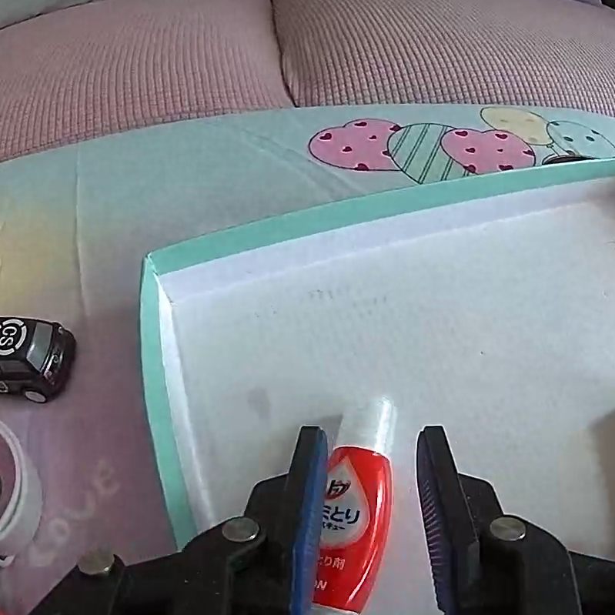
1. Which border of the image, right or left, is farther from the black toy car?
Right.
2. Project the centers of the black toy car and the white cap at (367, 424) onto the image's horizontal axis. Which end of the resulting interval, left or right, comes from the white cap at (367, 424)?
Right.
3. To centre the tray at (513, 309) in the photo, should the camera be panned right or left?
Right.
